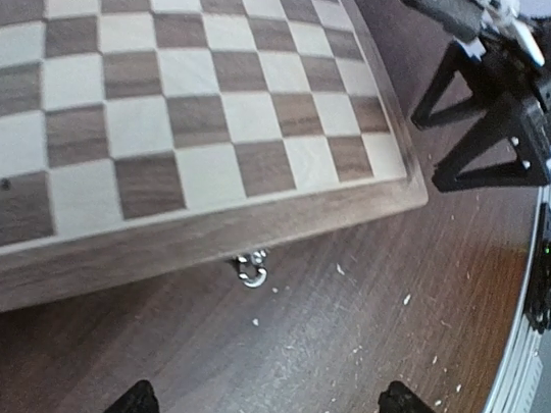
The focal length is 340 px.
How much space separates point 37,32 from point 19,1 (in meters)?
0.029

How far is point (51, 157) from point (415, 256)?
0.252 m

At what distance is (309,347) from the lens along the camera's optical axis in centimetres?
19.5

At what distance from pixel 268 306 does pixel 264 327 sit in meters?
0.012

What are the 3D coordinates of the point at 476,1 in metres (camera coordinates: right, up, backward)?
(0.111, 0.114, -0.145)

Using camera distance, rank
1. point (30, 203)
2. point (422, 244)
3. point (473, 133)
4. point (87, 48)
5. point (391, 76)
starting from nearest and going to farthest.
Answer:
point (30, 203) → point (87, 48) → point (473, 133) → point (422, 244) → point (391, 76)

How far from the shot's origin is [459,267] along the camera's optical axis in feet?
0.918

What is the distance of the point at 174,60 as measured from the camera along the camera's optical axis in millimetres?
168

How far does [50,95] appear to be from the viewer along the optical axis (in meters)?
0.134

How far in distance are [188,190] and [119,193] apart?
0.105 ft

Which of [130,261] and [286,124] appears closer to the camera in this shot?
[130,261]

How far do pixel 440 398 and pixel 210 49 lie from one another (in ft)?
1.030

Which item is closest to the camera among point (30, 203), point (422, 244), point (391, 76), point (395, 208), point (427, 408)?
point (427, 408)

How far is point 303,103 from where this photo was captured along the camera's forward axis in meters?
0.201

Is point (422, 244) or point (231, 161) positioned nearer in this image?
point (231, 161)

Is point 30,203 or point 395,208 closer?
point 30,203

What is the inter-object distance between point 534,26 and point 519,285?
1.005 feet

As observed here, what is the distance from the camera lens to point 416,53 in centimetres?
32.8

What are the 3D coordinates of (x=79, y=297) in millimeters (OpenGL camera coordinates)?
(-95, -43, -144)

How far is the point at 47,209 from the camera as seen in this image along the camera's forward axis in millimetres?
125

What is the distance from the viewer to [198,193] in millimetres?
158

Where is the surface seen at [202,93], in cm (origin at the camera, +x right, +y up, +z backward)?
(-3.8, 6.0, -17.1)

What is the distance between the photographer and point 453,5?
0.148 m
